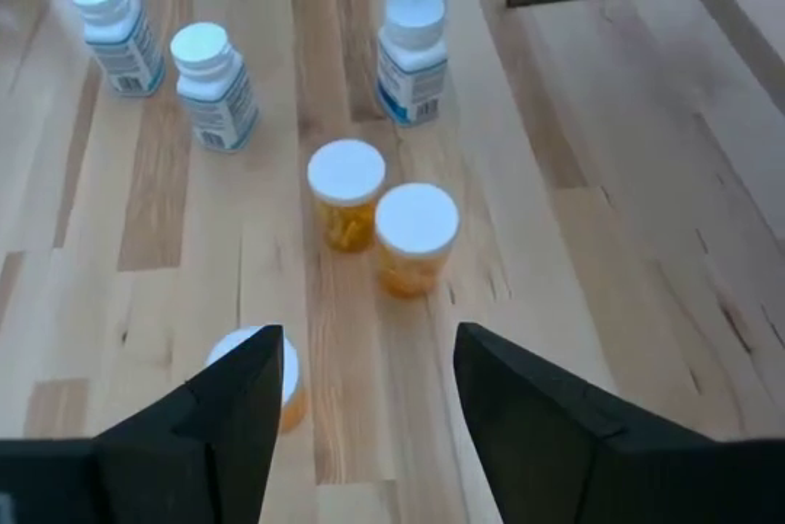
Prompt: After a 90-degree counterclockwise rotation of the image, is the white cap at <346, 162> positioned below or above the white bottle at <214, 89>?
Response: Above

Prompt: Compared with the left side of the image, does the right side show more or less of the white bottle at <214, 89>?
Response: Less

